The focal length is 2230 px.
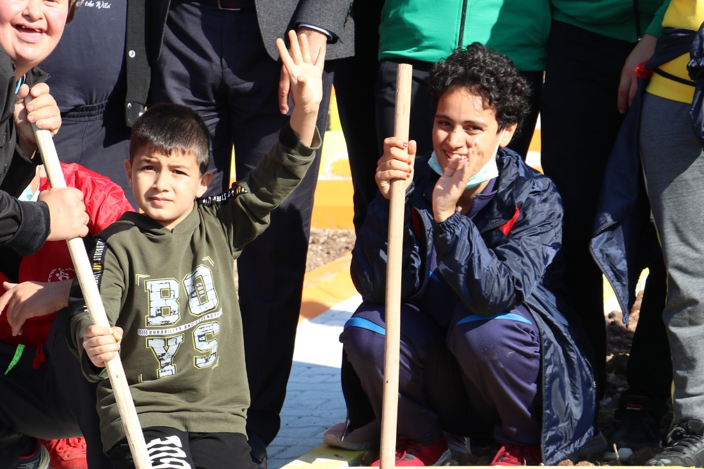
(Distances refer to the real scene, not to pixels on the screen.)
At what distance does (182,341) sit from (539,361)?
4.18ft

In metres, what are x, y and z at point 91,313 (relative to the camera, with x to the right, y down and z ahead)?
(-0.73, 0.22, 6.27)

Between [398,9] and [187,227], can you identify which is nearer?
[187,227]

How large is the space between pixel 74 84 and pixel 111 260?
61.2 inches

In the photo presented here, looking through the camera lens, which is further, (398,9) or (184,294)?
(398,9)

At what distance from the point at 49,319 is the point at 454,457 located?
59.4 inches

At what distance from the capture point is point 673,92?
7232 mm

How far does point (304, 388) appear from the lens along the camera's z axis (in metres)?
10.9

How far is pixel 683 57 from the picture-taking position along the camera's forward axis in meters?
7.15

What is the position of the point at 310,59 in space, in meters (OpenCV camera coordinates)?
(-0.14, -0.57, 7.23)

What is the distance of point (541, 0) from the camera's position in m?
8.19

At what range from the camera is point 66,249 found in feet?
25.2

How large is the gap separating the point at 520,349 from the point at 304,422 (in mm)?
2551

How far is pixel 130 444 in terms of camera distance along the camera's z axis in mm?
6173

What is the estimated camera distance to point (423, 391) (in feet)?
25.6

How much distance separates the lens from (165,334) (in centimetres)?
681

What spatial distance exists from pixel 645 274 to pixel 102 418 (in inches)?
330

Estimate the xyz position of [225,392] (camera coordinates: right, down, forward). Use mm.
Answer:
(-396, 496, 6995)

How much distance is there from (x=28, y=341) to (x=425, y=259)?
141 centimetres

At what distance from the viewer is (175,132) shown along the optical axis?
6.93m
